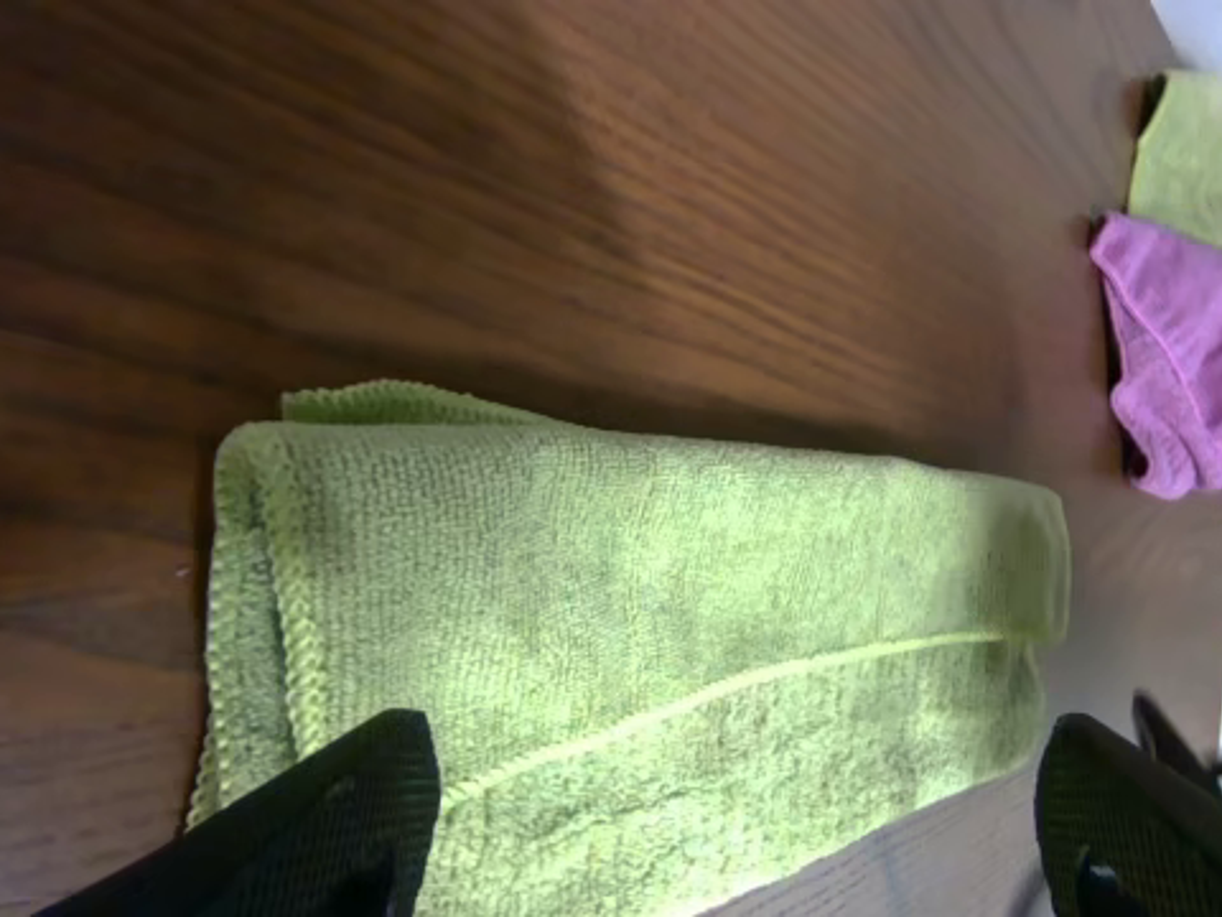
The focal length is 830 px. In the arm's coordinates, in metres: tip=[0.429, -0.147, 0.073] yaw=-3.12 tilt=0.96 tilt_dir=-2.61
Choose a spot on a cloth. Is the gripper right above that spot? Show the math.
Cloth: at (703, 632)
Where the gripper would land: (417, 649)
Error right in the picture ≈ 0.073 m
Error up in the picture ≈ -0.012 m, ignoring height (the point only appears above the landing spot because of the viewpoint)
Picture right, in the arm's axes = (cos(yaw), sin(yaw)) = (cos(-3.12), sin(-3.12)) = (-1.000, -0.022)
Picture up, in the arm's axes = (-sin(yaw), cos(yaw)) = (0.022, -1.000)
Move = error right · picture right + error up · picture up = 0.073 · (-1.000, -0.022) + (-0.012) · (0.022, -1.000) = (-0.073, 0.010) m
Goal = tip + move = (0.429, -0.147) + (-0.073, 0.010) = (0.356, -0.137) m
Distance to move = √((-0.073)² + 0.010²) = 0.074 m
Lined up (within 0.02 m)? 0.074 ≥ 0.02, so no
